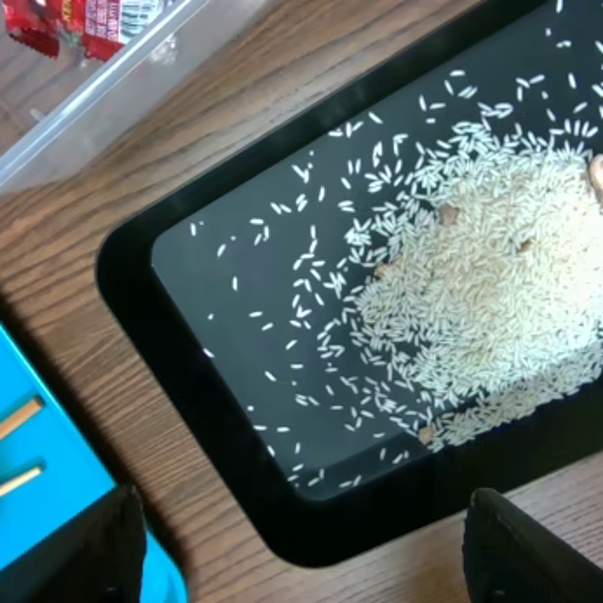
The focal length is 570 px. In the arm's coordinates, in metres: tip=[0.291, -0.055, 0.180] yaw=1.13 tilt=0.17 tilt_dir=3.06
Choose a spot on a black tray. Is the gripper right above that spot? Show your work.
Black tray: pixel (319, 525)
Going straight down, the gripper lands at: (326, 279)
Error right in the picture ≈ 0.000 m
Error up in the picture ≈ -0.128 m
Picture right, in the arm's axes = (cos(yaw), sin(yaw)) = (cos(1.13), sin(1.13)) = (0.427, 0.904)
Picture up, in the arm's axes = (-sin(yaw), cos(yaw)) = (-0.904, 0.427)
Move = error right · picture right + error up · picture up = 0.000 · (0.427, 0.904) + (-0.128) · (-0.904, 0.427) = (0.116, -0.055) m
Target = tip + move = (0.291, -0.055) + (0.116, -0.055) = (0.407, -0.110) m
Length of the move = √(0.116² + (-0.055)²) = 0.128 m
Lined up (within 0.02 m)? 0.128 ≥ 0.02, so no
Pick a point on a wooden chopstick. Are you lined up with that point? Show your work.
Wooden chopstick: pixel (30, 408)
Going straight down, the gripper lands at: (326, 279)
Error right in the picture ≈ -0.159 m
Error up in the picture ≈ -0.075 m
Picture right, in the arm's axes = (cos(yaw), sin(yaw)) = (cos(1.13), sin(1.13)) = (0.427, 0.904)
Picture up, in the arm's axes = (-sin(yaw), cos(yaw)) = (-0.904, 0.427)
Move = error right · picture right + error up · picture up = -0.159 · (0.427, 0.904) + (-0.075) · (-0.904, 0.427) = (0.000, -0.176) m
Target = tip + move = (0.291, -0.055) + (0.000, -0.176) = (0.291, -0.231) m
Length of the move = √(0.000² + (-0.176)²) = 0.176 m
Lined up (within 0.02 m)? 0.176 ≥ 0.02, so no
